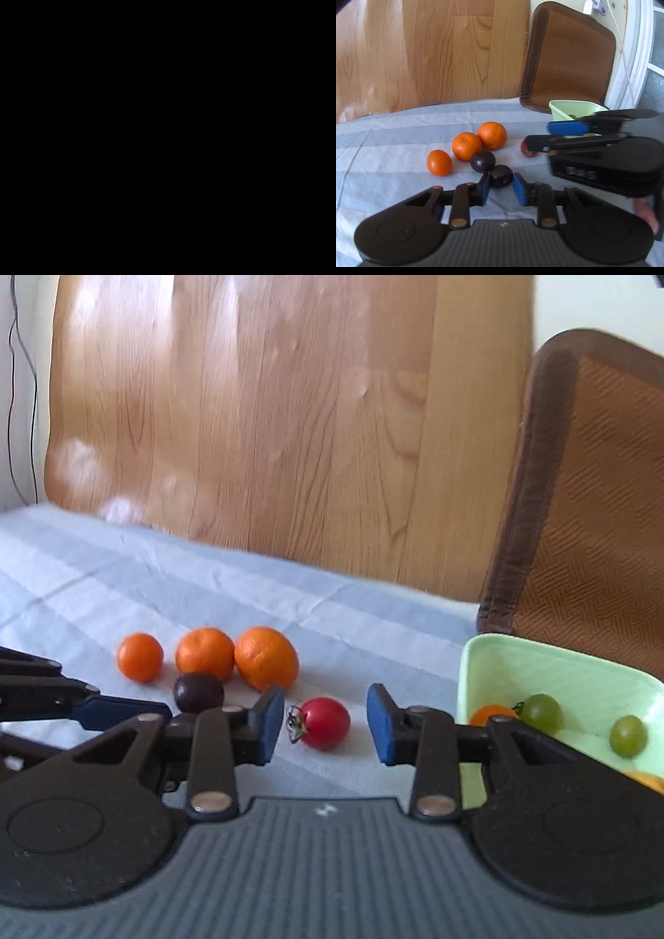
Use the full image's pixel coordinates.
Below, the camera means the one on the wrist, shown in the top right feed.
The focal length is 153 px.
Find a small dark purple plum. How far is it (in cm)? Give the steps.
Location: (501, 176)
Opposite edges: (501, 164), (501, 188)
Size in pixels = 188 − 164 = 24 px
Actual size ≈ 2.4 cm
Distance = focal length × actual size / size in pixels = 153 × 2.4 / 24 = 15.3 cm
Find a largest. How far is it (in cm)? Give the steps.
Location: (492, 135)
Opposite edges: (486, 122), (499, 148)
Size in pixels = √((499 − 486)² + (148 − 122)²) = 29 px
Actual size ≈ 4.0 cm
Distance = focal length × actual size / size in pixels = 153 × 4.0 / 29 = 21.1 cm
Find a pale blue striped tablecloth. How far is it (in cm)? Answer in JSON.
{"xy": [387, 143], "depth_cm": 19.9}
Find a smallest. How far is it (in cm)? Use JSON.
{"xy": [439, 162], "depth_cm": 15.6}
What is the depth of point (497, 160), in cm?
20.1
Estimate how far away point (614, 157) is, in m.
0.073
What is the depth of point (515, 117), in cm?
32.5
